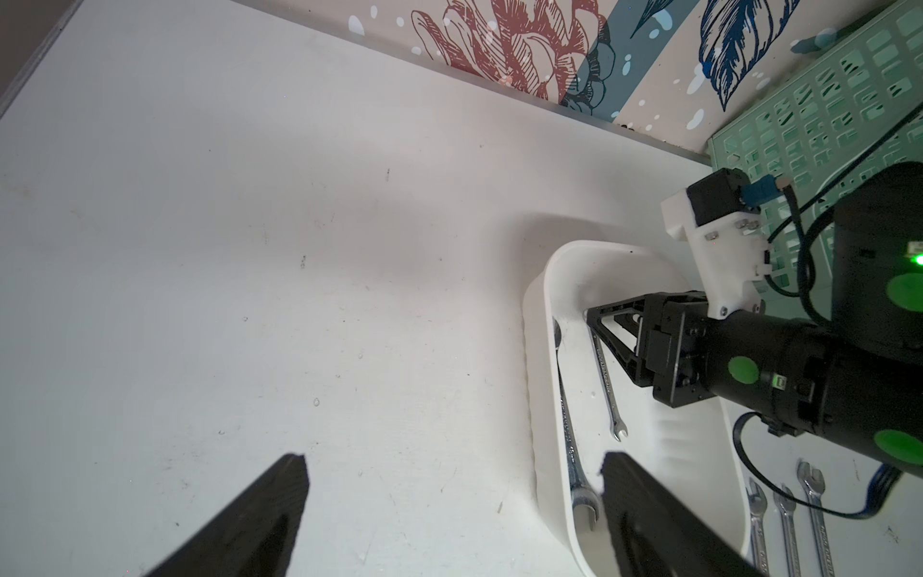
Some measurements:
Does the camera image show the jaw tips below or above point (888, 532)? above
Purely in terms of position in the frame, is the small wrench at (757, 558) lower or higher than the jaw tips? lower
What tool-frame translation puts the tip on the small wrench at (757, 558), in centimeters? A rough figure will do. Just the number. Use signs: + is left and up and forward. (-30, -28, 11)
